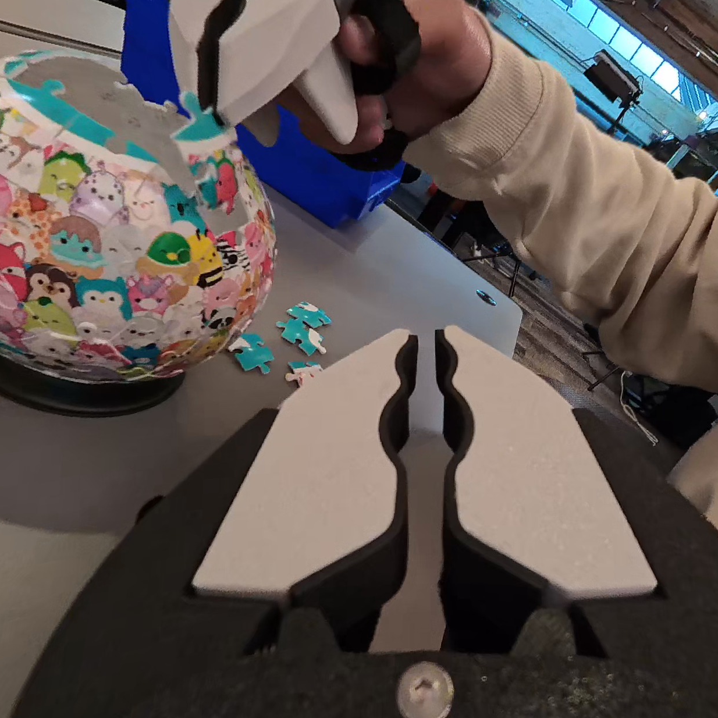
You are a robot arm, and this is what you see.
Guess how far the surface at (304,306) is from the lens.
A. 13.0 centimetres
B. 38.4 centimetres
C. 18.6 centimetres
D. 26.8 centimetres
B
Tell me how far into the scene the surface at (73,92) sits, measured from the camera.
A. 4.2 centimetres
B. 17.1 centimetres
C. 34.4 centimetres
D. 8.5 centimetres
B
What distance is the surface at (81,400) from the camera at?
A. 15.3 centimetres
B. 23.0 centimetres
B
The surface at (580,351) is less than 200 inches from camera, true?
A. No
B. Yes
B
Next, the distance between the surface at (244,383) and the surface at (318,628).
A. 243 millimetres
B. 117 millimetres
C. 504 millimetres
A
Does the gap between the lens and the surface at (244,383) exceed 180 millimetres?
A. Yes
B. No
A
